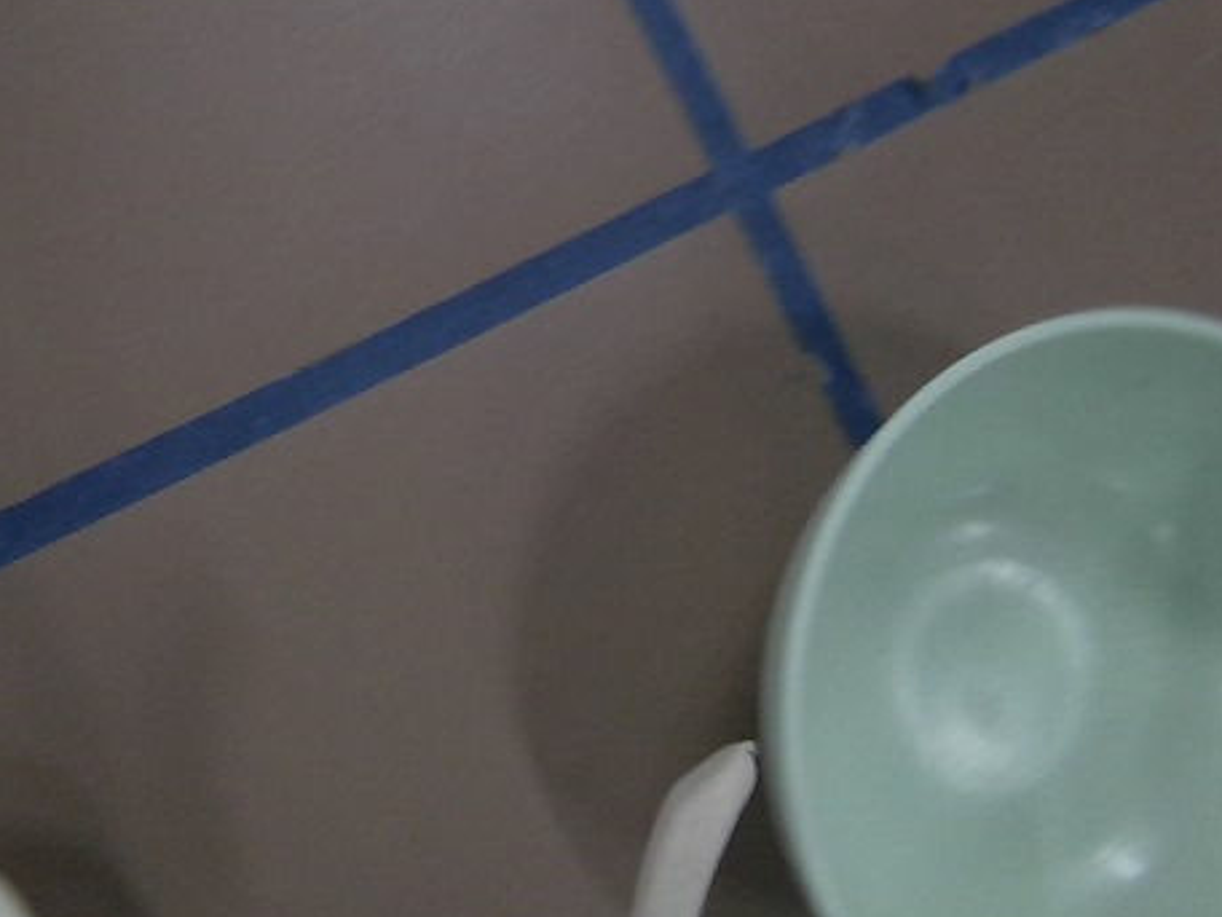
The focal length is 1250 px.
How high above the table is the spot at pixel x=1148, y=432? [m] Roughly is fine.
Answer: Its height is 0.03 m.
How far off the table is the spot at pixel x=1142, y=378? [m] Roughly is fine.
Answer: Its height is 0.05 m.
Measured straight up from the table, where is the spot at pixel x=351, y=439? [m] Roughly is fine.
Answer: Its height is 0.00 m.
